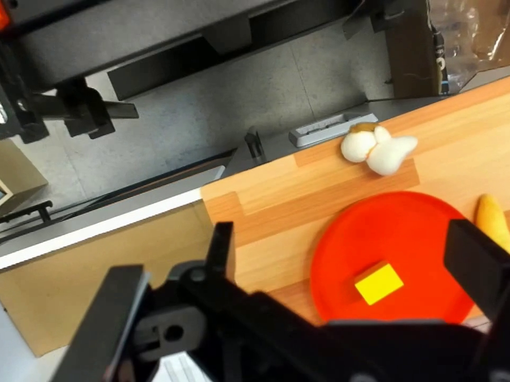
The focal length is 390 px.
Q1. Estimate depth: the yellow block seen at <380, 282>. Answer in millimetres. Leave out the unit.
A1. 421

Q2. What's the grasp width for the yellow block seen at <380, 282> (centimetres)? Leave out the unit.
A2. 3.0

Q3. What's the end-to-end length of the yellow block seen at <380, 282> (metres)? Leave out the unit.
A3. 0.046

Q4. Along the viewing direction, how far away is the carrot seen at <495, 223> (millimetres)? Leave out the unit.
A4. 418

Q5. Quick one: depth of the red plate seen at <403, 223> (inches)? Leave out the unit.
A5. 17.0

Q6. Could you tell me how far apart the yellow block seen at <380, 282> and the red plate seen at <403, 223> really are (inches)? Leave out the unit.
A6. 2.8

